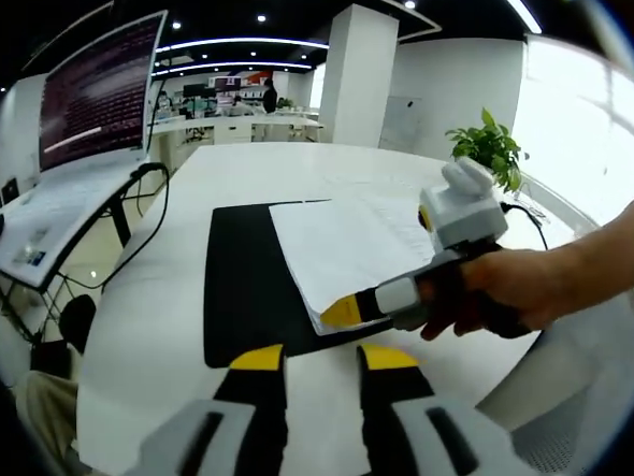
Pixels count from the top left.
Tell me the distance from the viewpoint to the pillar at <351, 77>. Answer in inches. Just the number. 92.2
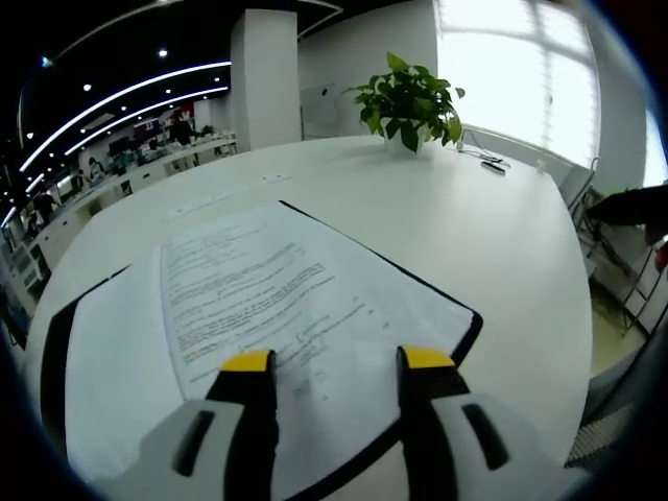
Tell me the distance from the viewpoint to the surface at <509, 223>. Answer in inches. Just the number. 10.8
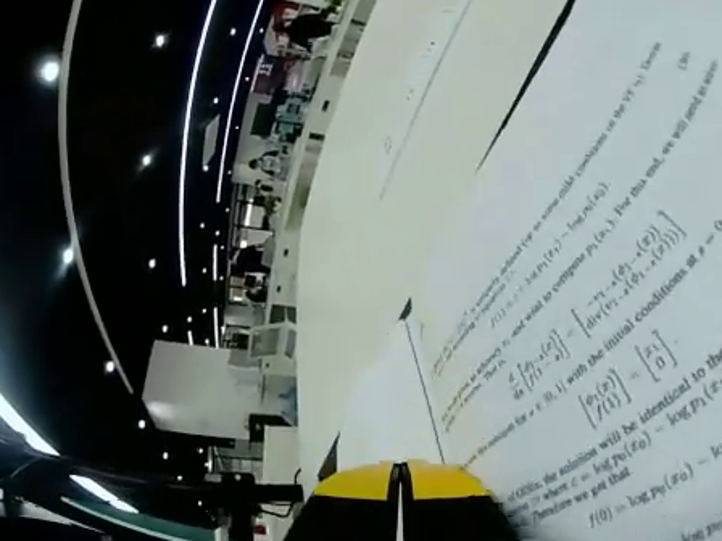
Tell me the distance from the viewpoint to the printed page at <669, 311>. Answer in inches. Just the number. 1.7
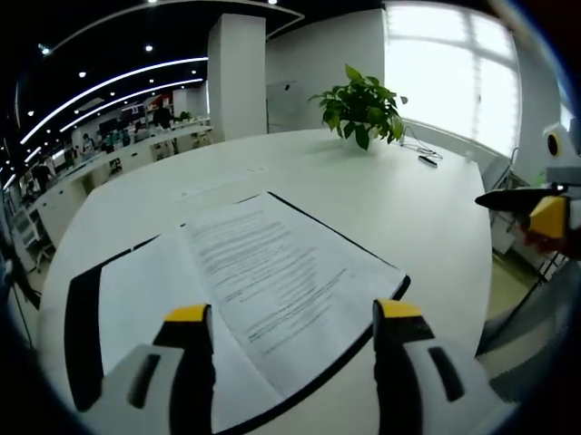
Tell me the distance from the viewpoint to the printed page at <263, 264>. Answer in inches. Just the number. 8.8
